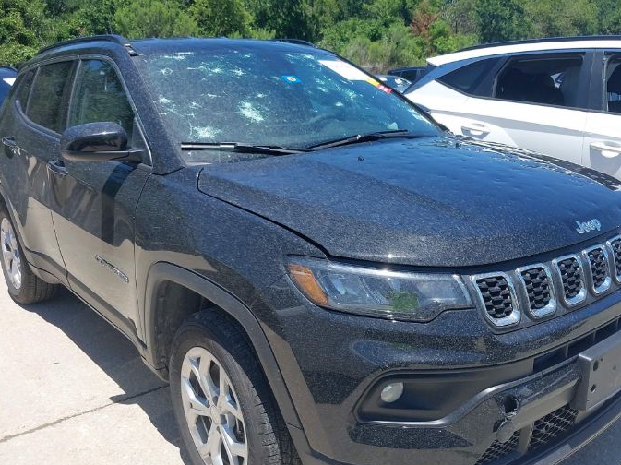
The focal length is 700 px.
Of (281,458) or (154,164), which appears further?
(154,164)

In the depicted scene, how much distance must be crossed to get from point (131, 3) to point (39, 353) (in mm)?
47768

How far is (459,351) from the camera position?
2.01 m

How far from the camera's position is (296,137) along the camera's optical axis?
3109mm

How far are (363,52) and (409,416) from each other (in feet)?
142

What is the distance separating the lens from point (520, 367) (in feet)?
6.86

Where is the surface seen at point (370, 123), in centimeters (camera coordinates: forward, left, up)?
(346, -30, 54)

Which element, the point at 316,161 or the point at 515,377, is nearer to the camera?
the point at 515,377

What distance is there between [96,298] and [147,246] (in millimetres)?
847

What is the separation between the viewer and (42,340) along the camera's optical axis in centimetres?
445

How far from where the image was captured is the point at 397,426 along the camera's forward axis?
6.69ft

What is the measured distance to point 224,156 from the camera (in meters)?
2.87

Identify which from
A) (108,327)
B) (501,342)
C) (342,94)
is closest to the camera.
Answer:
(501,342)

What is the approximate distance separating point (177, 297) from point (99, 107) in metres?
1.23

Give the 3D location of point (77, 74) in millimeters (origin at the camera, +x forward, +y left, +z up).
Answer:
(3817, 1249, 848)

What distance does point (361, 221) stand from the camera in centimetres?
222

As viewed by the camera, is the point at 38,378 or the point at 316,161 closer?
the point at 316,161

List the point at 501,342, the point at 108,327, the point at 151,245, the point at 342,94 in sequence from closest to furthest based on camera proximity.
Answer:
the point at 501,342
the point at 151,245
the point at 342,94
the point at 108,327

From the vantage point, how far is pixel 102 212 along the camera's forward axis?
319cm

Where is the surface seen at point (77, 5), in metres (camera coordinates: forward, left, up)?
(59.59, 19.41, 18.94)

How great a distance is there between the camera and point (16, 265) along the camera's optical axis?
4.92 meters

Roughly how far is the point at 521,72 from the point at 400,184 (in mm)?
3648

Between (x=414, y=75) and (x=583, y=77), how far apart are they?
35.5 feet
